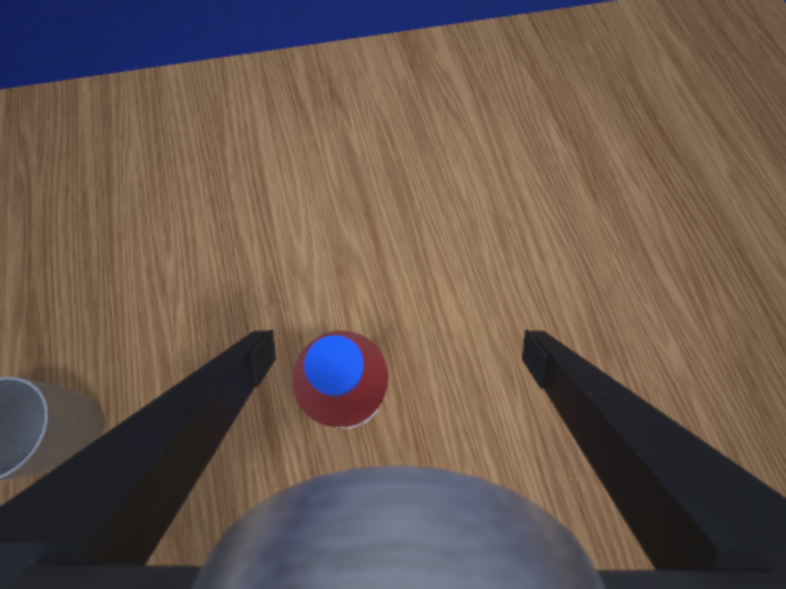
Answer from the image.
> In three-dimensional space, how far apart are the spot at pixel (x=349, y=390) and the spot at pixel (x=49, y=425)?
22.9 cm
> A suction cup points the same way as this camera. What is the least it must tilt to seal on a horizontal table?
19°
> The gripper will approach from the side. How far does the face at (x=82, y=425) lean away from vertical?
6°
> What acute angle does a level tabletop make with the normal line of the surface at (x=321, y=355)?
90°
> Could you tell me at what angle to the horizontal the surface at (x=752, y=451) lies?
0°
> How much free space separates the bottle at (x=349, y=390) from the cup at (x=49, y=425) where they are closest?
17.2 cm
